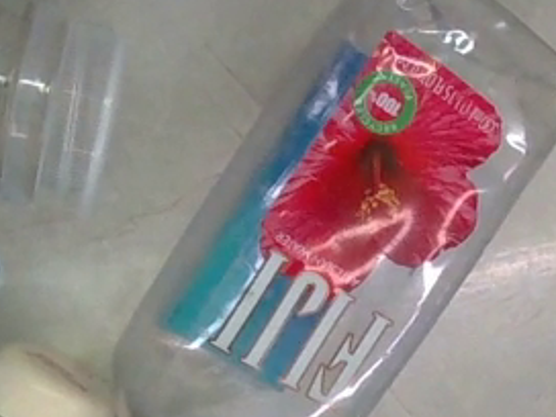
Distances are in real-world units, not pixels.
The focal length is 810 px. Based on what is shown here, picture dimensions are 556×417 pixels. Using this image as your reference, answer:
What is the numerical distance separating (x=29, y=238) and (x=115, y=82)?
62 mm

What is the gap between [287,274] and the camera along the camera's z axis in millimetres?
169

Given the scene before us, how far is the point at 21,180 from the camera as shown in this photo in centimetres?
16.4

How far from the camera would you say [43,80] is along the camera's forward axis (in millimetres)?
160

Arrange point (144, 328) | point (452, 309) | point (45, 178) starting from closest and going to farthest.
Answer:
1. point (45, 178)
2. point (144, 328)
3. point (452, 309)

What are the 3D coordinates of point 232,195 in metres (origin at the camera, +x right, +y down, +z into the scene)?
(-0.009, -0.003, 0.181)

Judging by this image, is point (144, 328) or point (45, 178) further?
point (144, 328)

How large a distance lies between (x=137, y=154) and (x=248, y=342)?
6.3 cm

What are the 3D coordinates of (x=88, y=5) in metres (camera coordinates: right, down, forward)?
(-0.043, -0.046, 0.200)

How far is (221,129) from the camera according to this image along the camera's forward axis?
0.696ft

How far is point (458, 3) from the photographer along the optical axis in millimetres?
170

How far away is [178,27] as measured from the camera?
0.205 meters

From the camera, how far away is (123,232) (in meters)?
0.213

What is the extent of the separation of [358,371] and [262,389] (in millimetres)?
21

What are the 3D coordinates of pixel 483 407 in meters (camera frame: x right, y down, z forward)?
(0.066, 0.064, 0.247)

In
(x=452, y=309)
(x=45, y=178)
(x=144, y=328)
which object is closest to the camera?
(x=45, y=178)

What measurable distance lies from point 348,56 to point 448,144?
0.028 meters

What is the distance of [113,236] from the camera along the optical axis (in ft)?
0.698

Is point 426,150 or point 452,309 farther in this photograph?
point 452,309

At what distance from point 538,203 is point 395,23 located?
3.66 inches

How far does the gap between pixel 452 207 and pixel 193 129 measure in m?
0.074

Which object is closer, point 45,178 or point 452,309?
point 45,178

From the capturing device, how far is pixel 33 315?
0.700 ft
